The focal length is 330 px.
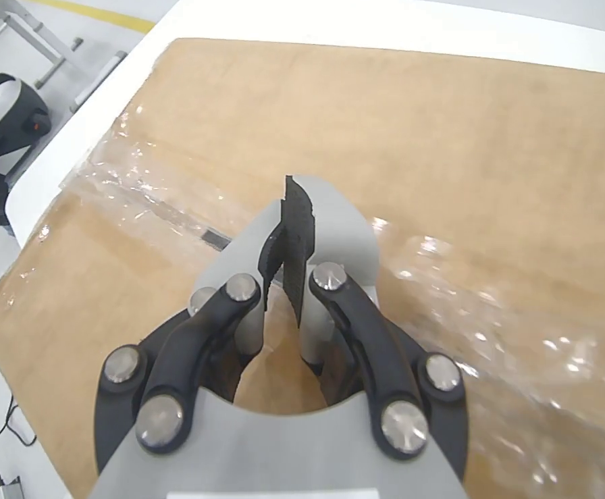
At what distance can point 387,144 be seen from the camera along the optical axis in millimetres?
132

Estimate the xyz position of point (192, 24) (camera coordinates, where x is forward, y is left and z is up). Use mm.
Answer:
(518, 201, 399)

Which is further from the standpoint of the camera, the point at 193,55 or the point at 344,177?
the point at 193,55

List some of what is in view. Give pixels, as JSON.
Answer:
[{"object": "clear tape", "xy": [160, 175]}]

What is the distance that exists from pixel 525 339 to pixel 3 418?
1674mm

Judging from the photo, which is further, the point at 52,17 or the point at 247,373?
the point at 52,17

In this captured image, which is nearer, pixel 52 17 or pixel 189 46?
pixel 189 46

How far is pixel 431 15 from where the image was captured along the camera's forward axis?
0.34 m

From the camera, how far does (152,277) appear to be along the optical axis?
0.485 ft

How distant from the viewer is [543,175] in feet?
0.35

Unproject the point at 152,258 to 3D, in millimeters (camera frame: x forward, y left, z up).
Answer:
(150, 71, -5)

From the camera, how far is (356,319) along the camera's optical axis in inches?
3.12

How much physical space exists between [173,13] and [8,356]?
0.65m

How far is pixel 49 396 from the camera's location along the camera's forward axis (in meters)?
0.15

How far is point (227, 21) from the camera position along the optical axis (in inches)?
19.04

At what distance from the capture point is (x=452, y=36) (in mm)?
324

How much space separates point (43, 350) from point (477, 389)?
0.627ft

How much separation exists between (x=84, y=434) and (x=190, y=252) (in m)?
0.09
